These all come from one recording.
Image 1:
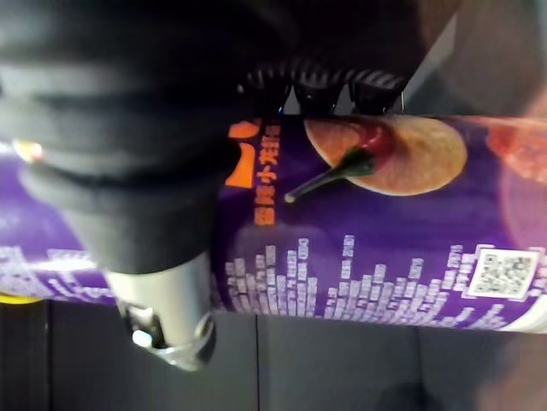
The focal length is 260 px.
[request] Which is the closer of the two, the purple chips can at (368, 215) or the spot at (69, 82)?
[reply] spot at (69, 82)
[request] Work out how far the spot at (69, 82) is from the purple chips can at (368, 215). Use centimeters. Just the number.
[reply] 7.1
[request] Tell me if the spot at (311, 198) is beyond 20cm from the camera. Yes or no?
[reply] no
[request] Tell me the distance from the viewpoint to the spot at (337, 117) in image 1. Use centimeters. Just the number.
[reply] 8.8
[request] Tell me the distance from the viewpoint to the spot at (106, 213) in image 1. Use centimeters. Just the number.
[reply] 5.1
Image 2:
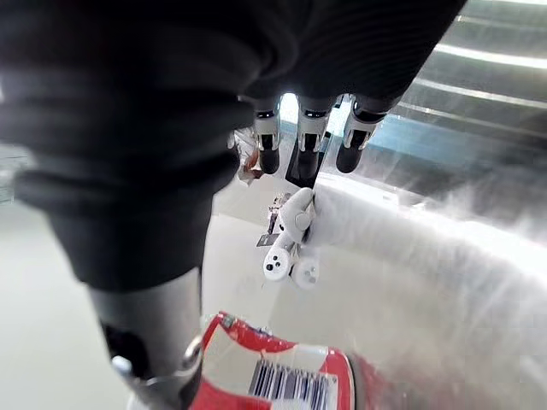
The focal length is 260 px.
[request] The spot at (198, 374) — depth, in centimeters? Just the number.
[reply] 8.2
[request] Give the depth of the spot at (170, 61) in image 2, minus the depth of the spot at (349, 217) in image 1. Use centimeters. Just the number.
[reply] -2.9
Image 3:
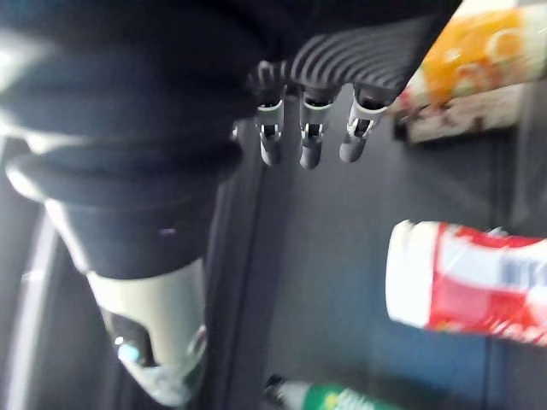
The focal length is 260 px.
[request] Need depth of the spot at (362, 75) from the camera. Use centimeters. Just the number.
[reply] 7.4
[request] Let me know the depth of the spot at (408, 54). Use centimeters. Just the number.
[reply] 6.6
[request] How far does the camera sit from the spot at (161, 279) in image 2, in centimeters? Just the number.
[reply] 6.4
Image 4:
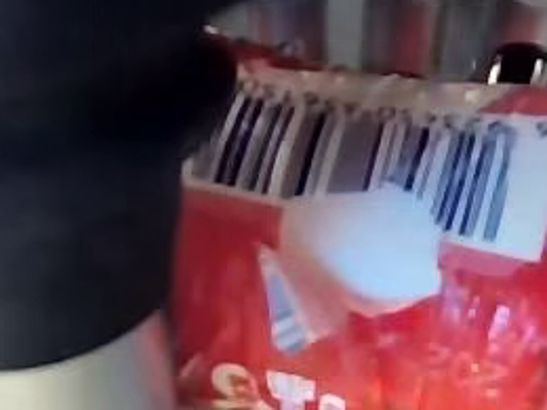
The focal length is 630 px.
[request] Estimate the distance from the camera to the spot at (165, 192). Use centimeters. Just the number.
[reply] 6.4
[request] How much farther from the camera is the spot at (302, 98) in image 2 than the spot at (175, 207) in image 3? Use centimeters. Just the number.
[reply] 4.7
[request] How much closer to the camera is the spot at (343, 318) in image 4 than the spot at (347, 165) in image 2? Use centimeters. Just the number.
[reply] 11.0
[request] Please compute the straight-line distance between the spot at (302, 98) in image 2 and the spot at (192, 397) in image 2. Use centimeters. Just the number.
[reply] 11.7
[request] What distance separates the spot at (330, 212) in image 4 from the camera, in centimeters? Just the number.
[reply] 9.2
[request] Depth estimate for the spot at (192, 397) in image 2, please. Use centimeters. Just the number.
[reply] 8.3
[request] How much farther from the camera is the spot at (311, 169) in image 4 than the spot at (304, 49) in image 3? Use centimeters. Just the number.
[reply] 3.4
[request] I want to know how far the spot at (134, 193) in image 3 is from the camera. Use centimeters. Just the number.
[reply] 5.5
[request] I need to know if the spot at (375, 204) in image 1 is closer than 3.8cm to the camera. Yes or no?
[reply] no
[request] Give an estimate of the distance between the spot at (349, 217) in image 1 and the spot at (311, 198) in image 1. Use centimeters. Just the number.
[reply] 1.2
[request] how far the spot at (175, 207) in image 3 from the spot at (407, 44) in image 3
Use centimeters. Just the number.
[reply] 6.9
